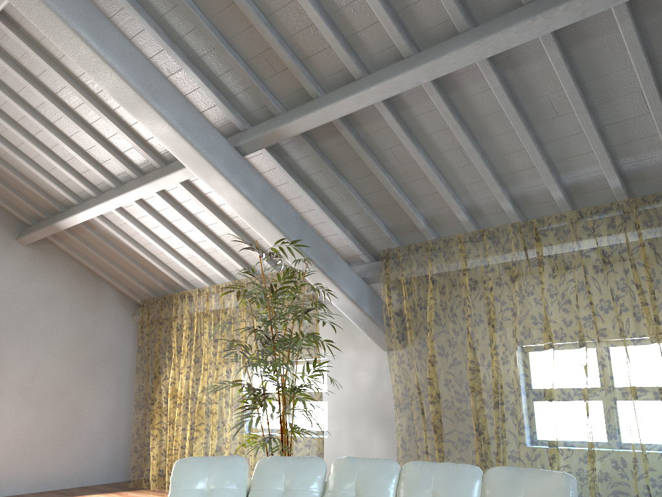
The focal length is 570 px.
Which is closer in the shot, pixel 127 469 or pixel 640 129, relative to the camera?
pixel 640 129

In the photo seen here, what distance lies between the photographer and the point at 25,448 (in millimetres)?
7396

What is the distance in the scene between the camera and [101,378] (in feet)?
27.3

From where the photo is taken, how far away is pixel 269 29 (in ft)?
13.6

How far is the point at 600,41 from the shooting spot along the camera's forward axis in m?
3.58

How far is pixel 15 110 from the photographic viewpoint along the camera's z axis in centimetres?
587

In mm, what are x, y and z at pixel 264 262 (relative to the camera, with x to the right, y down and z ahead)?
(-780, 164, 6750)

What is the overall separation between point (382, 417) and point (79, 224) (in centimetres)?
445

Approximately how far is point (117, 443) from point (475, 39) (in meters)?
7.48

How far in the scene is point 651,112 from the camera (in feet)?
12.5

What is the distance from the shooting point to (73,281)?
8255 mm

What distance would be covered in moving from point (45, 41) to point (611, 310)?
9.12 metres

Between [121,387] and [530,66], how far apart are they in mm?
7261

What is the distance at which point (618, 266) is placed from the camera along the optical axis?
9.93m

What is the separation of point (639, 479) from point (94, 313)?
846 cm

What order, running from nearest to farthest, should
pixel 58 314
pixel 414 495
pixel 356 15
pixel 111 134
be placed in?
1. pixel 414 495
2. pixel 356 15
3. pixel 111 134
4. pixel 58 314

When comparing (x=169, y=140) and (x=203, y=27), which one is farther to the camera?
(x=169, y=140)

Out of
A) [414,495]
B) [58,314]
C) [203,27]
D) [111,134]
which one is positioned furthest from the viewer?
[58,314]

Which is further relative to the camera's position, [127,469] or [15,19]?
[127,469]

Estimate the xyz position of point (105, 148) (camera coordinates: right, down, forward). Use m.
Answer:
(-2.30, -1.02, 5.84)

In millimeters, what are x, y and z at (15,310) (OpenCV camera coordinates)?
(-4181, 817, 7589)

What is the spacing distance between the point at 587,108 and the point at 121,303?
717 centimetres

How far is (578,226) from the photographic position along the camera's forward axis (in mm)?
10123
